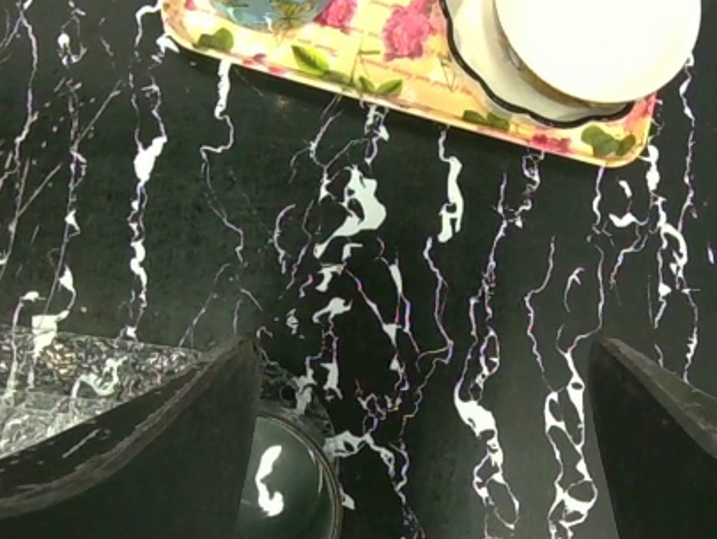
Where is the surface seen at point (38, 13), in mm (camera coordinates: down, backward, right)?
(-148, -420, -184)

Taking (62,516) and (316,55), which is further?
(316,55)

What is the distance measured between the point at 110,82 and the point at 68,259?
105mm

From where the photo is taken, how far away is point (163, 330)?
40.1 centimetres

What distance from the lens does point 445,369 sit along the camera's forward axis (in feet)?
1.32

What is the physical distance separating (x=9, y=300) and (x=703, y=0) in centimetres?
46.5

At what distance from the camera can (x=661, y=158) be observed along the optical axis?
0.42 m

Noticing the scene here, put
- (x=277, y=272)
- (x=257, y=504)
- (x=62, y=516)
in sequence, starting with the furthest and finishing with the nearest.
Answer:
1. (x=277, y=272)
2. (x=257, y=504)
3. (x=62, y=516)

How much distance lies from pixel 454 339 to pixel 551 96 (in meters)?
0.15

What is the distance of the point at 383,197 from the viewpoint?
0.41 metres

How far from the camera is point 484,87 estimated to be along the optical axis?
37.3cm

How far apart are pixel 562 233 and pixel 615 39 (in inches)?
4.66

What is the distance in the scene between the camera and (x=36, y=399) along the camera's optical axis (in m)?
0.39

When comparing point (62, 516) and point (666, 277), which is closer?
point (62, 516)

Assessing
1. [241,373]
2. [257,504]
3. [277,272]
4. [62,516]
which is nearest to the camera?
[62,516]

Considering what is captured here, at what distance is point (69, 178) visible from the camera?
1.342 feet

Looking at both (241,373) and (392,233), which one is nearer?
(241,373)

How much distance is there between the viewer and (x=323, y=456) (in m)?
0.31

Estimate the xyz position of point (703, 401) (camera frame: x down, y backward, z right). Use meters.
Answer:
(0.020, -0.100, 0.053)

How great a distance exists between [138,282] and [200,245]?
39mm

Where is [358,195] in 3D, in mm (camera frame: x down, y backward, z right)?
(-43, -414, 1)

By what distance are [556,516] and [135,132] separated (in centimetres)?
33.1

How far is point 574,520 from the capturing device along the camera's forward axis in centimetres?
39.6
